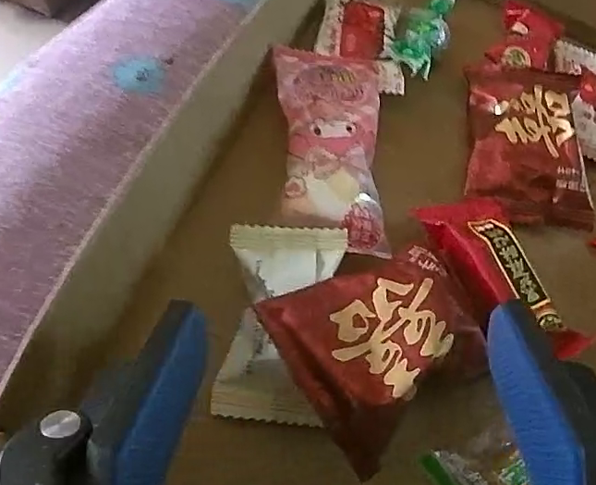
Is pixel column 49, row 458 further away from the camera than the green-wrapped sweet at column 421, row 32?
no

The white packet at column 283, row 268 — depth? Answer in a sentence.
The camera's distance to the white packet at column 283, row 268 comes out to 6.3 in.

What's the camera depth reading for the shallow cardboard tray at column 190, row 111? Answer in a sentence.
Along the camera's viewing axis, the shallow cardboard tray at column 190, row 111 is 6.8 in out.

